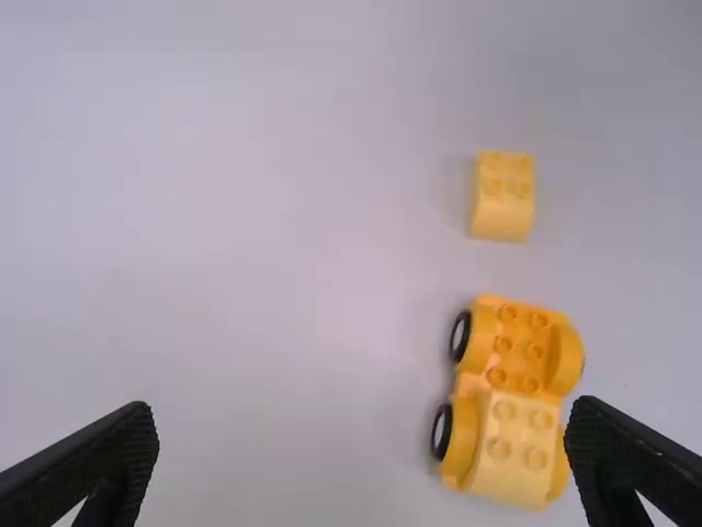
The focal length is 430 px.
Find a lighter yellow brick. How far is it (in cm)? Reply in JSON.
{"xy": [513, 445], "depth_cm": 18.5}
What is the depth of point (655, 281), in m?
0.249
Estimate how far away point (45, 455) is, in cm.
6.8
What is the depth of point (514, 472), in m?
0.182
